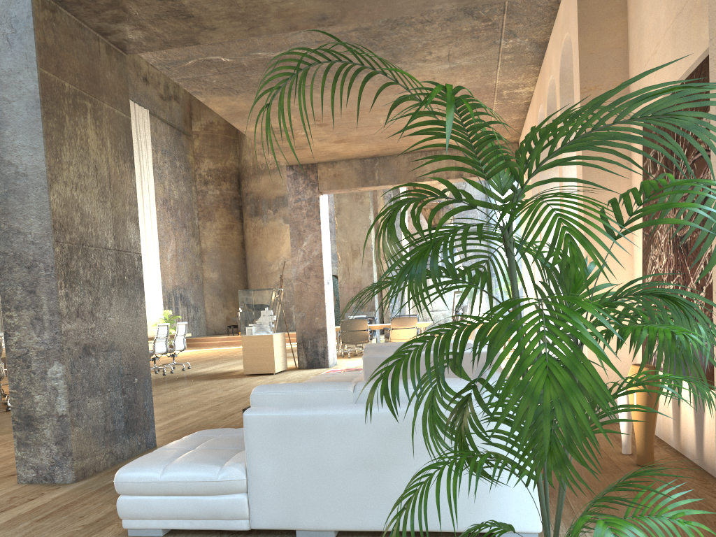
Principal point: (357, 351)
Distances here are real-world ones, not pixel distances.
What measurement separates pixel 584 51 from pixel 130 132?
3776 millimetres

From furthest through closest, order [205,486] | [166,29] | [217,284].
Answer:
[217,284] > [166,29] > [205,486]

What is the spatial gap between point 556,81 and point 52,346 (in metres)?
5.31

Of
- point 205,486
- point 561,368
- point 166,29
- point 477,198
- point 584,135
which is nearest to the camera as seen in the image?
point 561,368

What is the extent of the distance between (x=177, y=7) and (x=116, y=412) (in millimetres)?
2966

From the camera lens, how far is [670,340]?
1333 millimetres

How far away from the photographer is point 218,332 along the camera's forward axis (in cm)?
2682

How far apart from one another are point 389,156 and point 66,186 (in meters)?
7.83

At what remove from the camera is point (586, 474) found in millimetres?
3716

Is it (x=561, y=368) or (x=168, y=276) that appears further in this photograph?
(x=168, y=276)

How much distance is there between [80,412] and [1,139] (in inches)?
74.5

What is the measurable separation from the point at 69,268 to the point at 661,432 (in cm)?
437

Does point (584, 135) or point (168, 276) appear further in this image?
point (168, 276)

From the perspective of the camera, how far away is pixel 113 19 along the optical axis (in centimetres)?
445

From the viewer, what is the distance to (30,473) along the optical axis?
4231 millimetres

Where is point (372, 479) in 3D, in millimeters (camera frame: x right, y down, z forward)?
(66, 585, 2814)

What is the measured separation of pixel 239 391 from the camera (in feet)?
29.0

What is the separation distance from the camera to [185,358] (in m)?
17.1

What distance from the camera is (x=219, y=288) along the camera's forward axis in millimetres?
26788

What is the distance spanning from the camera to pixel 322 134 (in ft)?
31.7

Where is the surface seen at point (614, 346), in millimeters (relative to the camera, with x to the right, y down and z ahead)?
(2149, -43, 5139)

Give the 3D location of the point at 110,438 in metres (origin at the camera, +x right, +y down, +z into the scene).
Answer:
(-1.86, 0.65, 4.60)

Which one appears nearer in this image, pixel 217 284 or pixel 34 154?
pixel 34 154
